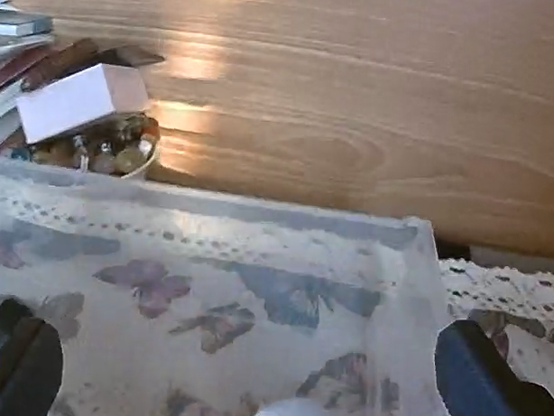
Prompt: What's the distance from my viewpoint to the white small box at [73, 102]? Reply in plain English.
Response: Around 350 mm.

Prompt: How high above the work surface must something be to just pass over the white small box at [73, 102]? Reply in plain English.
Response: Its top is 93 mm up.

